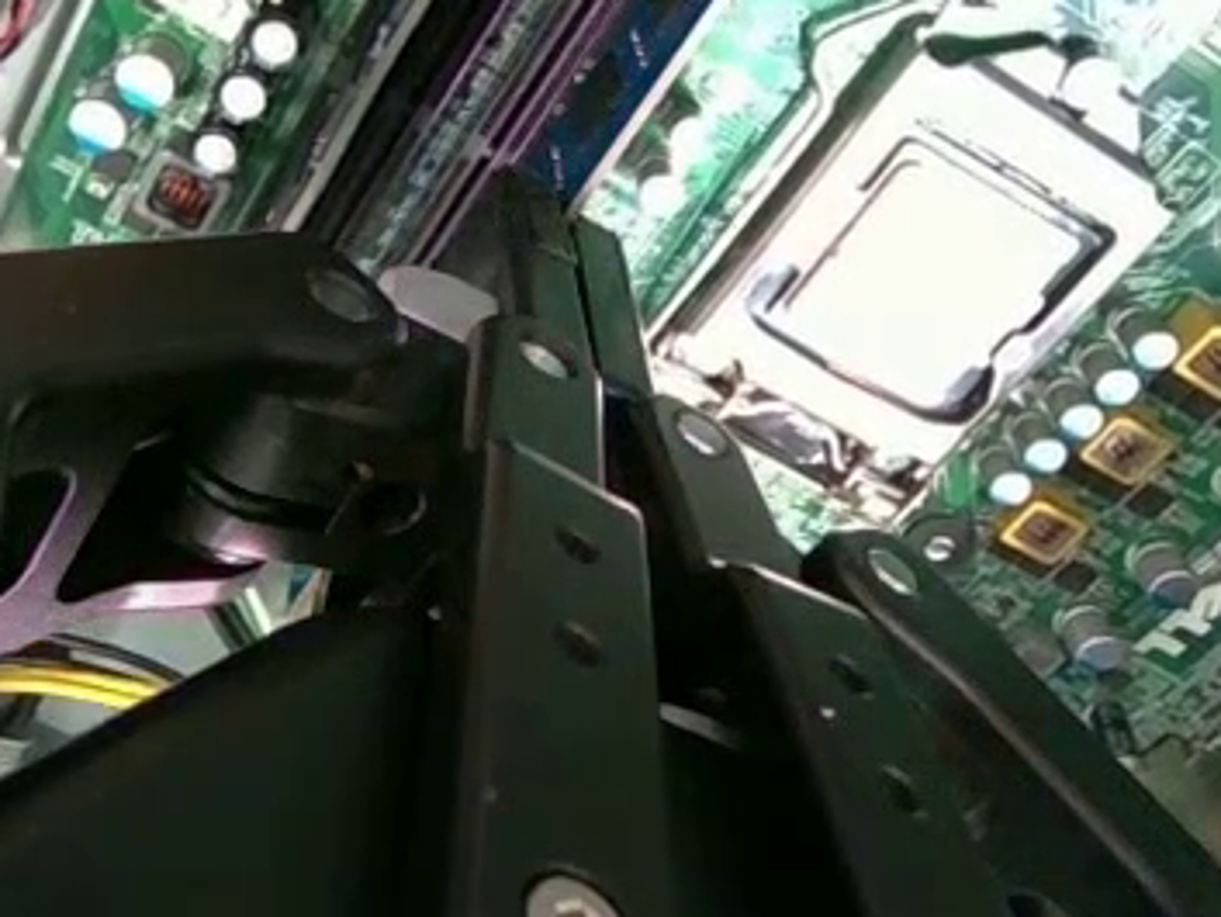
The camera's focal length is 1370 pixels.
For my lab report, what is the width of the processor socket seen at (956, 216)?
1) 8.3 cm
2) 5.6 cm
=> 2
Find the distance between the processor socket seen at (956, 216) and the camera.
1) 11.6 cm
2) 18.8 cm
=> 2
